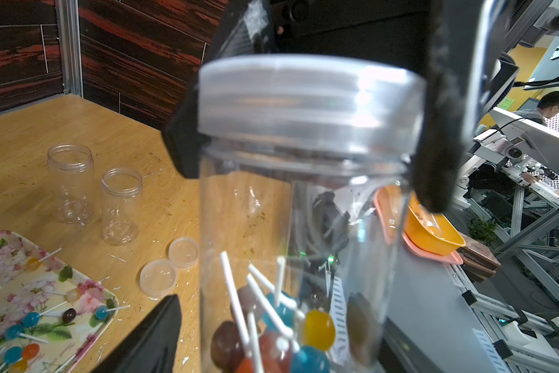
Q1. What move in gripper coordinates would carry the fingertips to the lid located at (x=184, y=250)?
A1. left 141 millimetres, down 212 millimetres and forward 254 millimetres

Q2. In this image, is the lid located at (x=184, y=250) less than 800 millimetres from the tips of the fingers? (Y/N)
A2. Y

